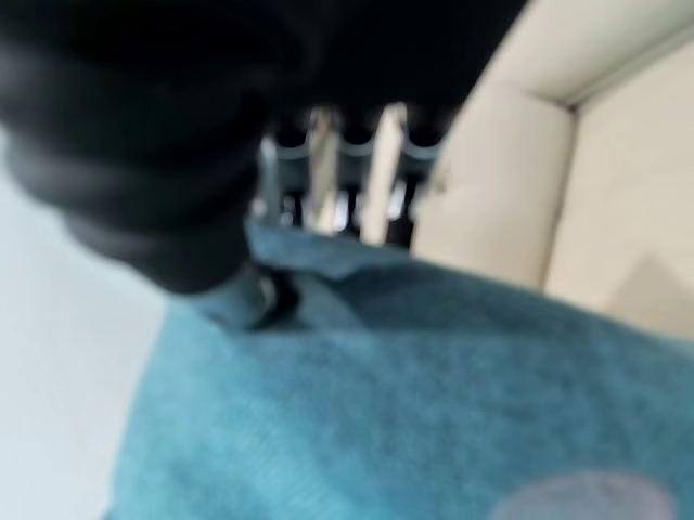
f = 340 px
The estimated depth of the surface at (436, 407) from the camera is 3 inches.
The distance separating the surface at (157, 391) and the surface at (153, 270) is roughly 2 inches.
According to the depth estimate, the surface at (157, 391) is 4 inches from the camera.
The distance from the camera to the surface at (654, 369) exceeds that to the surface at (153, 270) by 1 inch.
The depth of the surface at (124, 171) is 2 inches.
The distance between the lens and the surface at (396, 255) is 4 inches.
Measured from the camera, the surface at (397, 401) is 3 inches away.
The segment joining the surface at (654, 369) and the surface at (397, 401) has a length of 3 inches.
